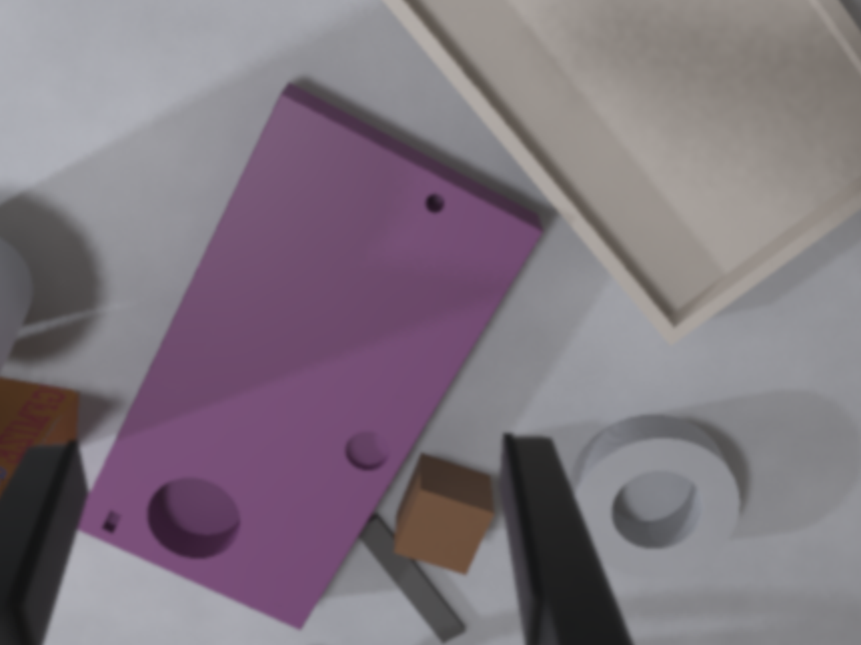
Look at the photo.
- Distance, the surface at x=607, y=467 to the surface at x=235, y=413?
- 130 mm
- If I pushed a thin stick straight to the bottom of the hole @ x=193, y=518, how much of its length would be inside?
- 17 mm
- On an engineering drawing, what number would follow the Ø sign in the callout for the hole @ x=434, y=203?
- 6 mm
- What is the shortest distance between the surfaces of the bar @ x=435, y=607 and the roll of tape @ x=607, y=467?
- 62 mm
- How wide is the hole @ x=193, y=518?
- 34 mm
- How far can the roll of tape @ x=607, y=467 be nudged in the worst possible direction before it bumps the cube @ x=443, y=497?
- 29 mm
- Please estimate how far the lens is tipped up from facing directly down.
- 21°
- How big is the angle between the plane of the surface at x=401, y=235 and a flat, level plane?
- 0°
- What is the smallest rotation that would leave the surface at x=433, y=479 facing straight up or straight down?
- 90°
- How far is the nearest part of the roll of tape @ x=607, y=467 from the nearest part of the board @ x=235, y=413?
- 59 mm
